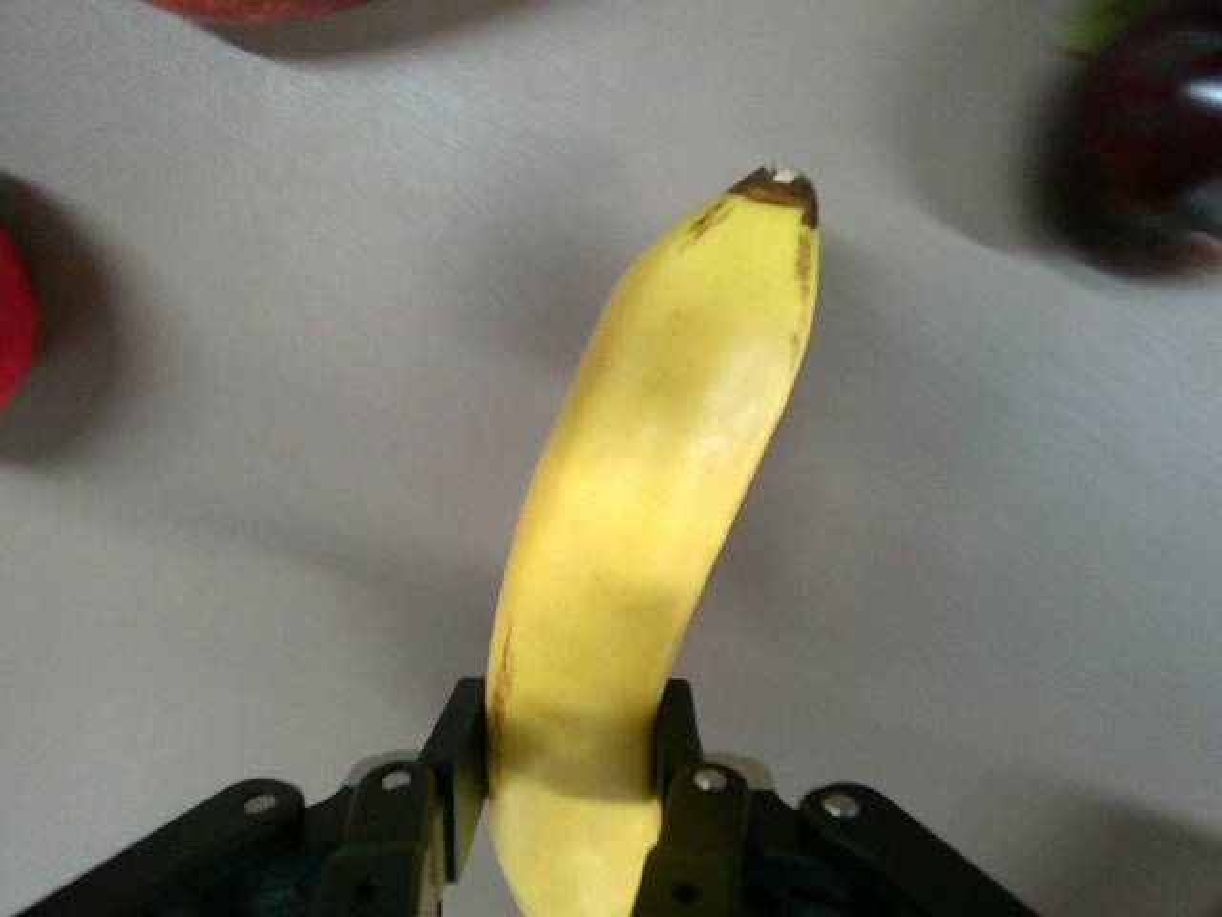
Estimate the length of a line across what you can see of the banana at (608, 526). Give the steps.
Physical span ≈ 3.4 cm
Edge pixels: (526, 502), (714, 559)
Apparent span = √((714 - 526)² + (559 - 502)²) = 196 px
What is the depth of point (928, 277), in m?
0.184
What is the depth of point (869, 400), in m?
0.195
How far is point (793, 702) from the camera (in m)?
0.224
